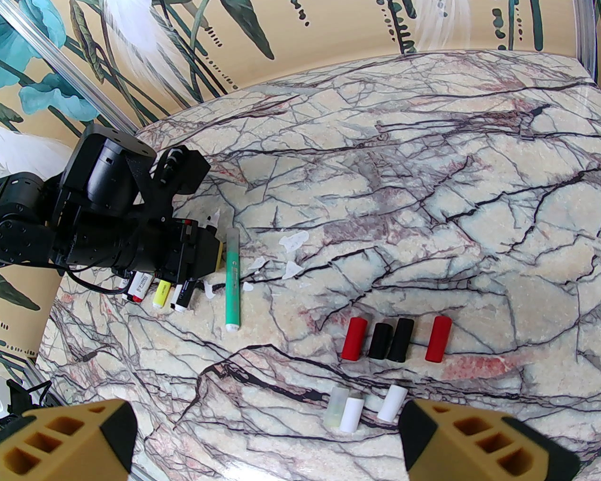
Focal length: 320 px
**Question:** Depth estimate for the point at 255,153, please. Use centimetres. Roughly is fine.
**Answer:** approximately 48 centimetres

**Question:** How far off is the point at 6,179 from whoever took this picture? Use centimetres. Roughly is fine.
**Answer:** approximately 18 centimetres

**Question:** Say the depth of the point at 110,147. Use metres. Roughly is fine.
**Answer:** approximately 0.20 metres

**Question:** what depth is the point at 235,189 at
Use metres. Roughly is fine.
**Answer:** approximately 0.45 metres

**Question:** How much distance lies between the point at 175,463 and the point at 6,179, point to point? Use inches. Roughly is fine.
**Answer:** approximately 14 inches

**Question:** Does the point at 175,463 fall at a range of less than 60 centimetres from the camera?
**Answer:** yes

